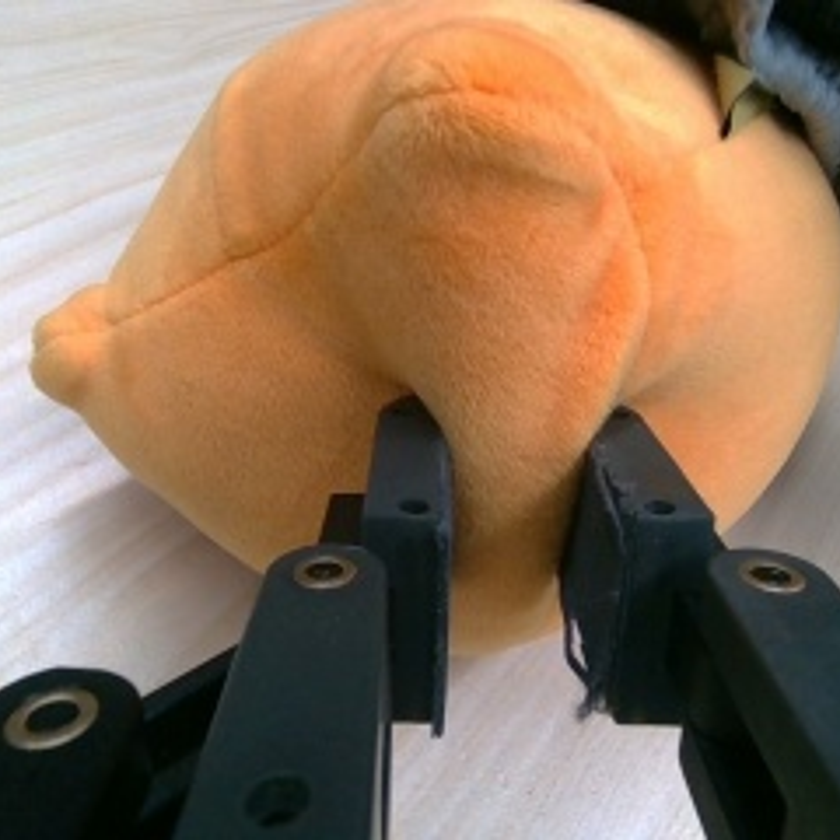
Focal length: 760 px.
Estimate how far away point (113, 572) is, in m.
0.15
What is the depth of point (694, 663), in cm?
7.4
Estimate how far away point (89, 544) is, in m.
0.15
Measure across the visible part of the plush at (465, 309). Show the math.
Actual span ≈ 10.9 cm
Endpoints: (210, 108), (733, 519)
Span in the image = √((733 − 210)² + (519 − 108)²) = 665 px
